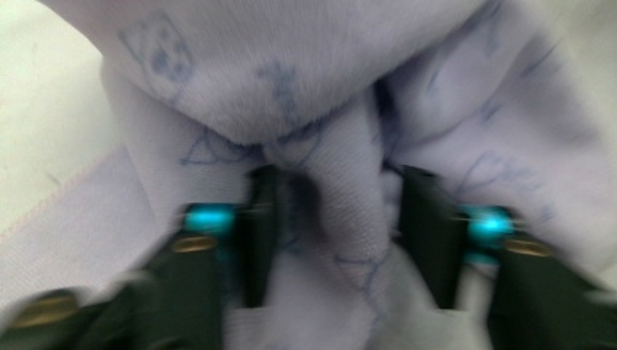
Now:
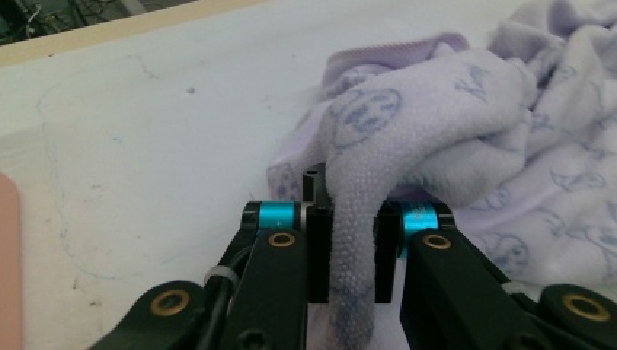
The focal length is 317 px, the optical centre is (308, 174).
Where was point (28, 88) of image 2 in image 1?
out of view
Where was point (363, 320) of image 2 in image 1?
moved
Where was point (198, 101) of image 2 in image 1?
out of view
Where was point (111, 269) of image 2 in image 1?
out of view
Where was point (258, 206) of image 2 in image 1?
on the gripper
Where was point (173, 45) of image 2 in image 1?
out of view
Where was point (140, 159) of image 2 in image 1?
out of view
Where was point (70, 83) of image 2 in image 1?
out of view
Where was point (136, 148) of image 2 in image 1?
out of view
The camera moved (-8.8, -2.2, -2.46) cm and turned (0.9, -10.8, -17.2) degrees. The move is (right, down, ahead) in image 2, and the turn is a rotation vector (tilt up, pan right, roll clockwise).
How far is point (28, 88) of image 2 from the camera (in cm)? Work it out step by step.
Match in image 1: out of view, so can't triangulate
Depth ≈ 22.0 cm
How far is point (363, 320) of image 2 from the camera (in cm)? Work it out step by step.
Match in image 1: it moved, so can't triangulate
Depth ≈ 8.3 cm
